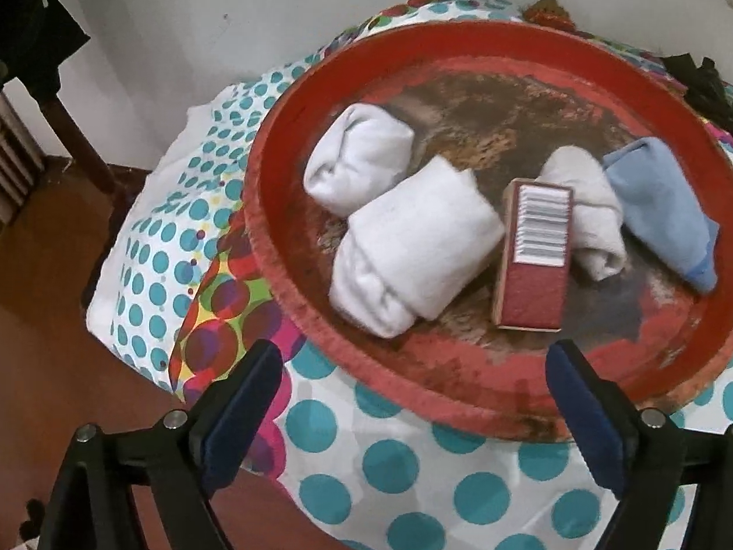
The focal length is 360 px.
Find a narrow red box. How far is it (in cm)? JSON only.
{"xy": [534, 270], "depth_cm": 13.7}
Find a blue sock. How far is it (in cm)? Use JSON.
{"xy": [665, 211], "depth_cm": 16.3}
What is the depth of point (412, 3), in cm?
33.1
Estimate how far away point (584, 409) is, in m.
0.08
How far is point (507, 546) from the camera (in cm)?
10.9
